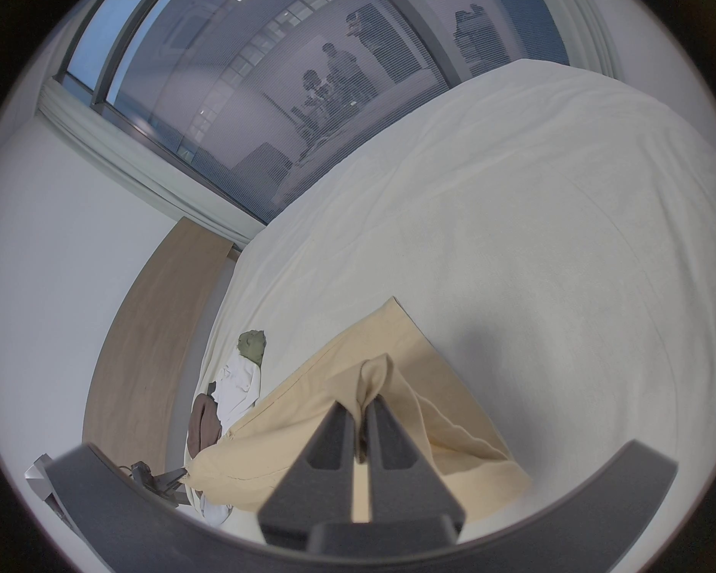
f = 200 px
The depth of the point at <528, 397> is 12.0 cm.
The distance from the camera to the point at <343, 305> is 32.6 cm.
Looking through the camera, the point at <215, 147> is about 78.4 cm away.
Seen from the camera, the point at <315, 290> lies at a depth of 40.2 cm.
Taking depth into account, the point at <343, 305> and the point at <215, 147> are 116.9 cm apart.
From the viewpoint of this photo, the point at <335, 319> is 32.2 cm away.
